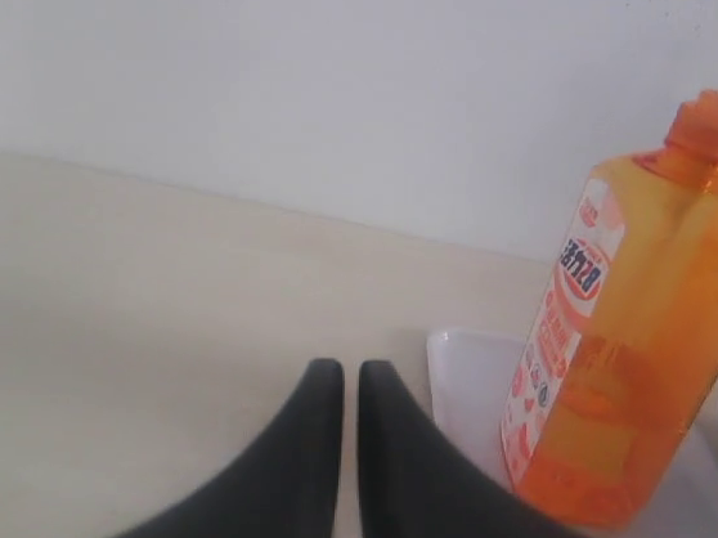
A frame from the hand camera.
From the wrist camera view, how far is the bottle at x=662, y=274 from the fingertips, in cm?

21.0 cm

